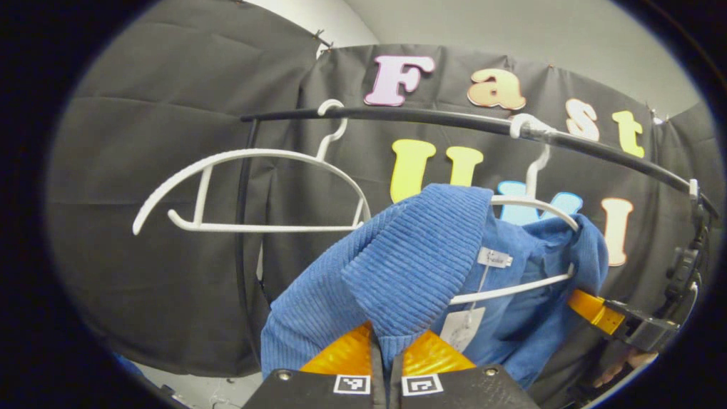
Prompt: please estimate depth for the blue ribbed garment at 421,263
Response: 10.8 cm

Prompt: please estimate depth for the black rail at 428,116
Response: 23.0 cm

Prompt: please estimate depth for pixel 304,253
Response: 87.4 cm

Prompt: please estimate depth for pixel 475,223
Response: 11.8 cm

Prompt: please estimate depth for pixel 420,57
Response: 83.3 cm

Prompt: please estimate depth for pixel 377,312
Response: 10.1 cm

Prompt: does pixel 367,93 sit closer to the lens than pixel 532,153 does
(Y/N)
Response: N

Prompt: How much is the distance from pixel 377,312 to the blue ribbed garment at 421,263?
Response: 3.6 cm

